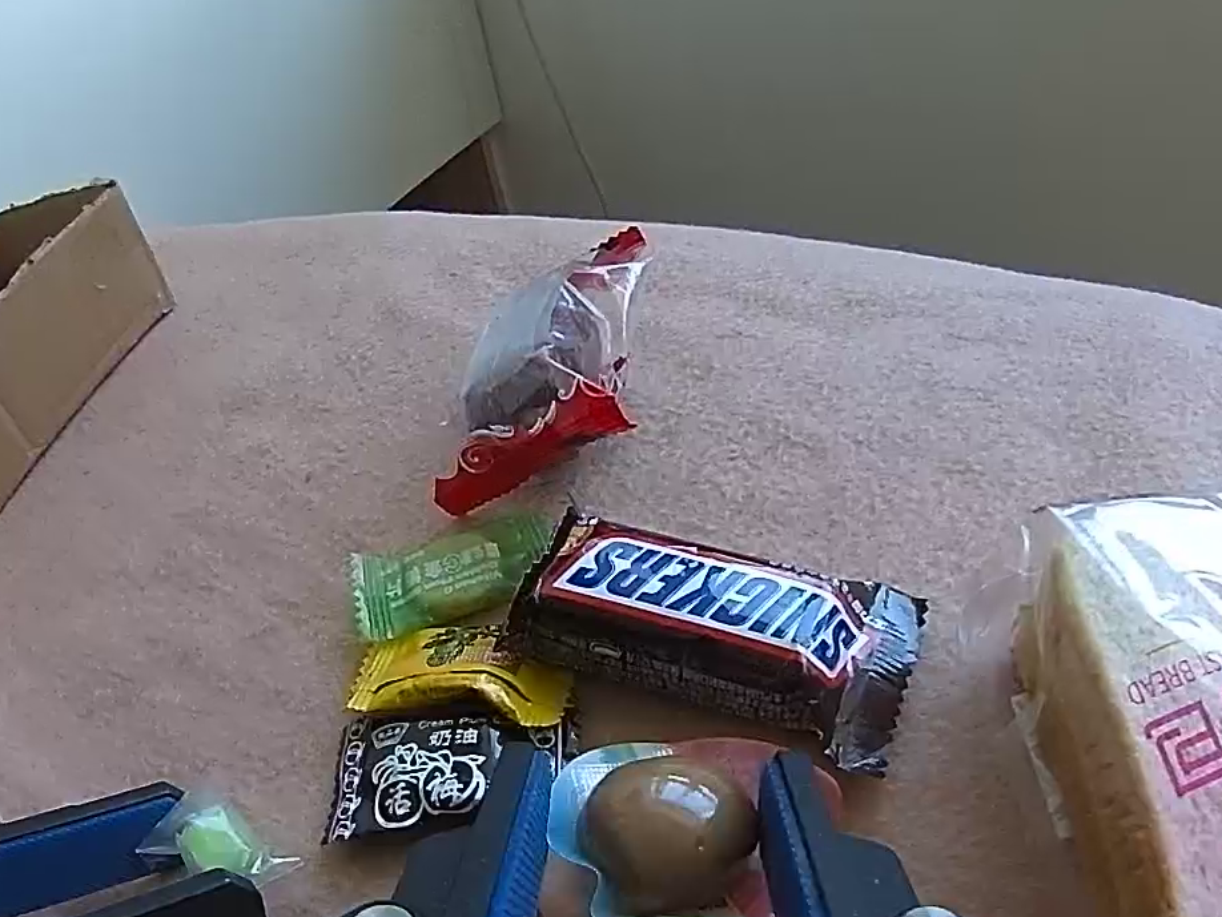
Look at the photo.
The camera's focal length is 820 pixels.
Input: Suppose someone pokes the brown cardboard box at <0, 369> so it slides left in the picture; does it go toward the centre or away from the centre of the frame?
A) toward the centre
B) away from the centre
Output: B) away from the centre
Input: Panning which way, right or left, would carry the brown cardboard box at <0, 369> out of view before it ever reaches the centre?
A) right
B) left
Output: A) right
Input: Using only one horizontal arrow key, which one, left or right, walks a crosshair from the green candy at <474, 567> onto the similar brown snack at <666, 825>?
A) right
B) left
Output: A) right
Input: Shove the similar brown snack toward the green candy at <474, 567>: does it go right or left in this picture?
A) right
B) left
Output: B) left
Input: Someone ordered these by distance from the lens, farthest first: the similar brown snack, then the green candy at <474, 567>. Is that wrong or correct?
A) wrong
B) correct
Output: A) wrong
